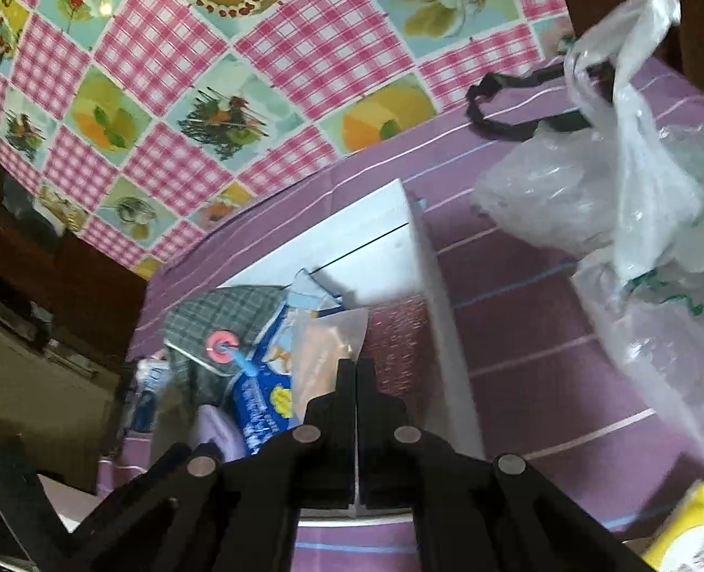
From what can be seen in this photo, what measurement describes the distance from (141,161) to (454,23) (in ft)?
1.286

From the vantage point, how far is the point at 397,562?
0.396 ft

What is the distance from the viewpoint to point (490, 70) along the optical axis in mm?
258

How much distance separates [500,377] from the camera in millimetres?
147

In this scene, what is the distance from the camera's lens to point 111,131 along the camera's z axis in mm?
299

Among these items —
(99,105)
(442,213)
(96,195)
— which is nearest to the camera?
(442,213)

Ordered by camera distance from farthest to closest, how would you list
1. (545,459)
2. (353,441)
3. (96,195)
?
(96,195)
(545,459)
(353,441)

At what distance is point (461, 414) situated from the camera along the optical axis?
0.123 m

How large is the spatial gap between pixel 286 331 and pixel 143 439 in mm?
282

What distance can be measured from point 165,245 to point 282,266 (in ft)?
1.108

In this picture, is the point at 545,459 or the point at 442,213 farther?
the point at 442,213

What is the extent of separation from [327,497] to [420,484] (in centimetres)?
2.3

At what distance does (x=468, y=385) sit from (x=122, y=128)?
0.435 meters

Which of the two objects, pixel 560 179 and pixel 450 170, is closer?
pixel 560 179

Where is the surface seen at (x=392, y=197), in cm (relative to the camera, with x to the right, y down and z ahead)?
(2.8, -6.1, 22.3)

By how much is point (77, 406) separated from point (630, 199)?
3047 mm

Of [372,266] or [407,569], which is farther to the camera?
[372,266]

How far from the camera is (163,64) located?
0.239m

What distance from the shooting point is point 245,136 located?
0.332 m

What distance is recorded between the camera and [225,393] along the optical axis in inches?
9.53

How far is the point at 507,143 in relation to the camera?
0.723 feet

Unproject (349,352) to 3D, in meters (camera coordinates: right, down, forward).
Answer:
(-0.001, 0.030, 0.149)

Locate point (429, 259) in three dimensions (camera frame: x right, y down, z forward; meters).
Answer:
(0.043, -0.015, 0.183)
